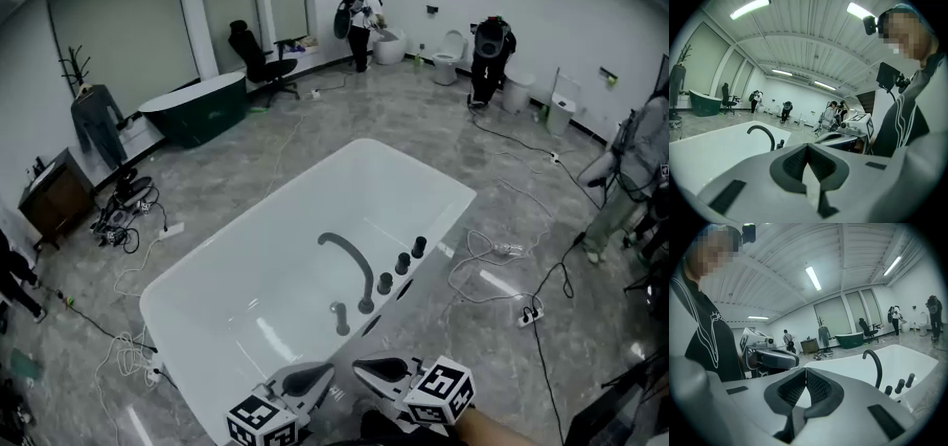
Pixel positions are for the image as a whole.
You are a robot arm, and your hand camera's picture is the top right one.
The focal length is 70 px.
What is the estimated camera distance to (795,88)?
4157 millimetres

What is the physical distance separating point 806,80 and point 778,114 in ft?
9.174

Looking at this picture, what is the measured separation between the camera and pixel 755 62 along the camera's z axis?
98.41 inches

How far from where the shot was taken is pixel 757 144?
82.8 centimetres

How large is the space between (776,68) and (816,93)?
2840mm

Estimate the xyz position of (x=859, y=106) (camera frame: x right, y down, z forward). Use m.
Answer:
(3.781, -0.337, 4.160)

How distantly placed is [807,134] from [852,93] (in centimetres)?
306.8

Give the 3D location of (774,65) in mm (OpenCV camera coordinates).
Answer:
(-1597, -2160, 2591)

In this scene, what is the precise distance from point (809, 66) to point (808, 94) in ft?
6.312

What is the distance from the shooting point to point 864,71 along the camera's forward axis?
1575mm

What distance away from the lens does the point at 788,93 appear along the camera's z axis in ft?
13.656

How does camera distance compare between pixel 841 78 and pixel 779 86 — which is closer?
pixel 841 78

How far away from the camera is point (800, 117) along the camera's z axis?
4283 mm

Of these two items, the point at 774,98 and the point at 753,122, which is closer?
the point at 753,122

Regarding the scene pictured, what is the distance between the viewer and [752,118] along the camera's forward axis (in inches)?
97.61

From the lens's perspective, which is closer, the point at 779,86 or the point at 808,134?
the point at 808,134

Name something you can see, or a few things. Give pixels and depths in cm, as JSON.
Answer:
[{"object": "faucet", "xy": [770, 136], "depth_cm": 32.5}]

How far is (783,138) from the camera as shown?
843mm
